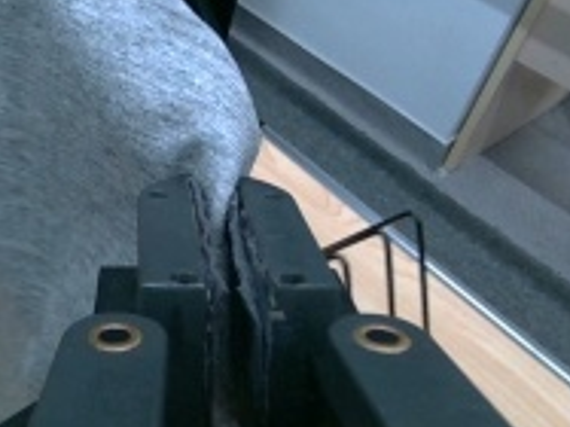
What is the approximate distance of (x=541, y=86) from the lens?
5.735 ft

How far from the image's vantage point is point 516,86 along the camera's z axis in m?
1.629

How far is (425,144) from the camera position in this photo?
1.674 metres

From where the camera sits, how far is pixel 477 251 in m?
1.509

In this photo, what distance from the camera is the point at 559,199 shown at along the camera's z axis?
1.702 m

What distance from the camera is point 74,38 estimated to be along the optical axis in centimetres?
10.4

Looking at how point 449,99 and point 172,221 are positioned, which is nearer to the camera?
point 172,221

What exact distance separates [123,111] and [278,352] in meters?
0.048

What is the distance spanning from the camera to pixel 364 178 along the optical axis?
160.0 cm

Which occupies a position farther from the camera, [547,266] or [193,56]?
[547,266]

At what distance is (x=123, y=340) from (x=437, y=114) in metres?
1.622

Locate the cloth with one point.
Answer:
(44, 83)

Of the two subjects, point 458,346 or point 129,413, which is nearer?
point 129,413

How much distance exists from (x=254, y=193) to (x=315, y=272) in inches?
0.99

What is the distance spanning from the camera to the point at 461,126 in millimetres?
1607

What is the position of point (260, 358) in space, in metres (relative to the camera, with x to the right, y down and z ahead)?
(-0.003, 0.016, 0.077)

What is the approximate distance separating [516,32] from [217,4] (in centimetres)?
65.8

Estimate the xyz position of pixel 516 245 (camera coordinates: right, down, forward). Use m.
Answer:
(0.486, 0.067, 1.554)
